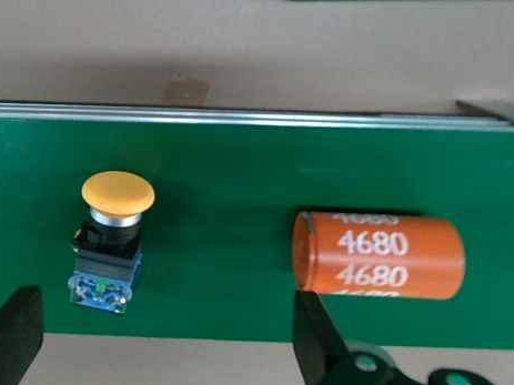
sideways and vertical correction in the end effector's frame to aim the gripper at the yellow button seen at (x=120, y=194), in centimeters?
It's 3.1 cm to the left and 2.5 cm up in the gripper's frame.
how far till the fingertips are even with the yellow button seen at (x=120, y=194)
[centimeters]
6.7 cm.
